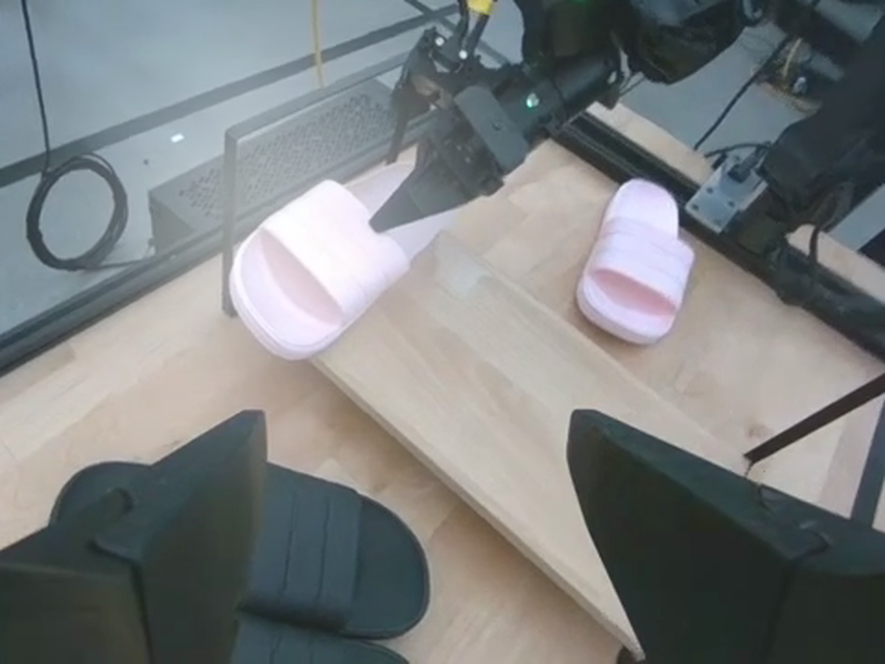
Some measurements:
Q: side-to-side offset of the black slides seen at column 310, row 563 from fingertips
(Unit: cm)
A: left: 4.6 cm
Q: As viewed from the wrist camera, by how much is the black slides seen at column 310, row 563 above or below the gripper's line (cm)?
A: down: 19.1 cm
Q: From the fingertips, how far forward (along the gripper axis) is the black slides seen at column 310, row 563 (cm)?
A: about 19.0 cm
